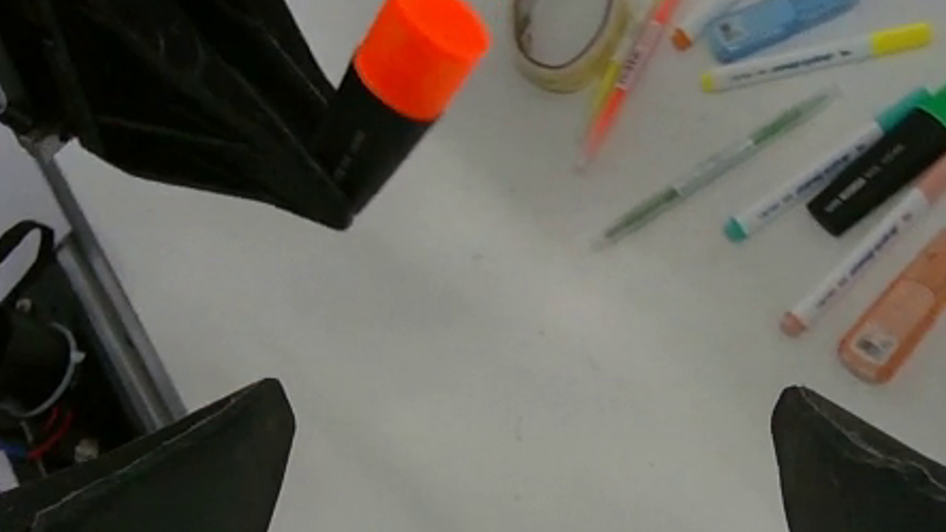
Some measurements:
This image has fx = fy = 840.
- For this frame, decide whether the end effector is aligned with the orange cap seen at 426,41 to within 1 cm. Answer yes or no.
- No
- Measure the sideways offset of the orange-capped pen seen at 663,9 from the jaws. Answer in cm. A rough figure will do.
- 6 cm right
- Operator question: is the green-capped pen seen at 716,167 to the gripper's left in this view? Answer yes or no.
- No
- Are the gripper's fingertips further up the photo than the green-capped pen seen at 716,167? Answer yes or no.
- No
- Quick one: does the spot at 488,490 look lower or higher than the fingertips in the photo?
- Lower
